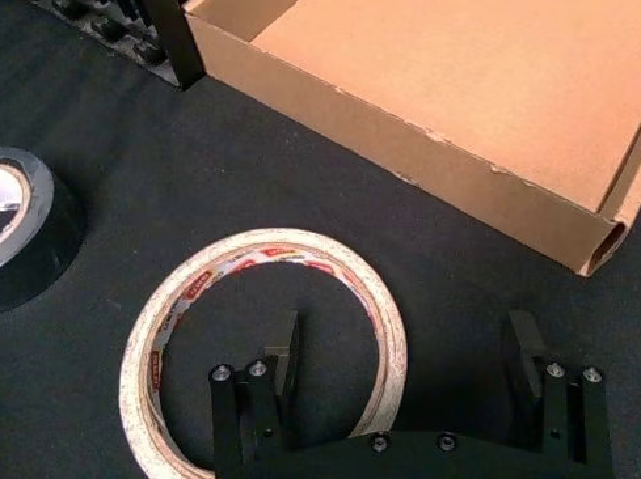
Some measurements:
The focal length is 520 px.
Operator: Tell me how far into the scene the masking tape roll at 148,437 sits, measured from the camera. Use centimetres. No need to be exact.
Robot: Approx. 15 cm
